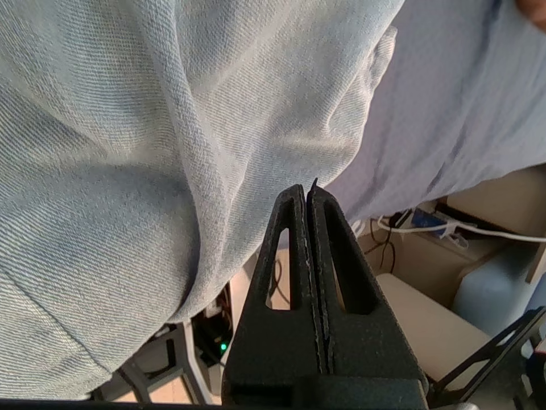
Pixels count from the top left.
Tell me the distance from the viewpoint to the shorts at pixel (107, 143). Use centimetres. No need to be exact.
12 cm.
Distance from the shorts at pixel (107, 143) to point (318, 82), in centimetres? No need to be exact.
10 cm.
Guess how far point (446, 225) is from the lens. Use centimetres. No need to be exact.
129 cm.
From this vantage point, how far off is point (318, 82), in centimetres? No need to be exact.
17 cm.
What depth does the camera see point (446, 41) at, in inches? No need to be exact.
10 in.
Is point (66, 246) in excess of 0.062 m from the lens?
Yes.
